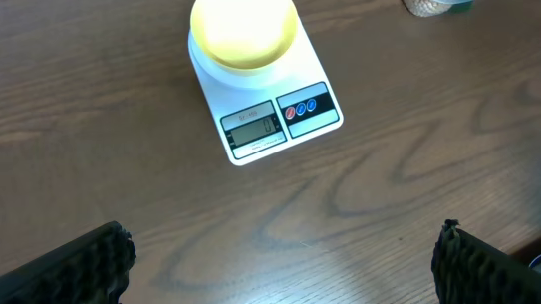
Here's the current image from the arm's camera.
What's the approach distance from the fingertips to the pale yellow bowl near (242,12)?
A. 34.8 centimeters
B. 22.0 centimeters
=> A
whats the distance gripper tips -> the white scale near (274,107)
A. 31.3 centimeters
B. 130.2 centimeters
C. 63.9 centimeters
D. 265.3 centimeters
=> A
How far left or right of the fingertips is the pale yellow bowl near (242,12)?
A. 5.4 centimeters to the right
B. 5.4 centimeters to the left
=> B
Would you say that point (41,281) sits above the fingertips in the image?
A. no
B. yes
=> A
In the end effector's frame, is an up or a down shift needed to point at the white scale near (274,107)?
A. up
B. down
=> B
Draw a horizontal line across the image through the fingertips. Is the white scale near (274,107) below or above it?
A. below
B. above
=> B
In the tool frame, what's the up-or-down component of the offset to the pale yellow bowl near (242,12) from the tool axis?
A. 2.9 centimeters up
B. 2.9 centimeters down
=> A
